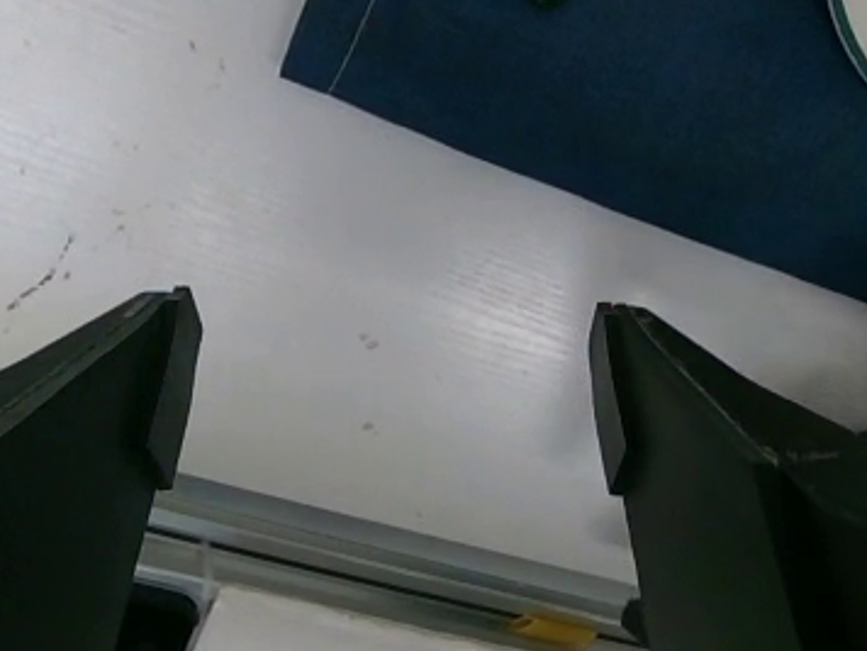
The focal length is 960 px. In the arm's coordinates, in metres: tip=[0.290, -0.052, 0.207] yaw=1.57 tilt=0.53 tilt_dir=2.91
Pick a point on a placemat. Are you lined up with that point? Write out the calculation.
Placemat: pixel (687, 96)
Going straight down, the gripper lands at: (335, 62)
Offset right in the picture ≈ 0.128 m
Offset up in the picture ≈ -0.015 m
Picture right, in the arm's axes = (cos(yaw), sin(yaw)) = (cos(1.57), sin(1.57)) = (0.001, 1.000)
Picture up, in the arm's axes = (-sin(yaw), cos(yaw)) = (-1.000, 0.001)
Move = offset right × picture right + offset up × picture up = 0.128 × (0.001, 1.000) + (-0.015) × (-1.000, 0.001) = (0.015, 0.128) m
New position = tip + move = (0.290, -0.052) + (0.015, 0.128) = (0.305, 0.076) m
Length of the move = √(0.015² + 0.128²) = 0.129 m
Lined up (within 0.02 m)? 0.129 ≥ 0.02, so no
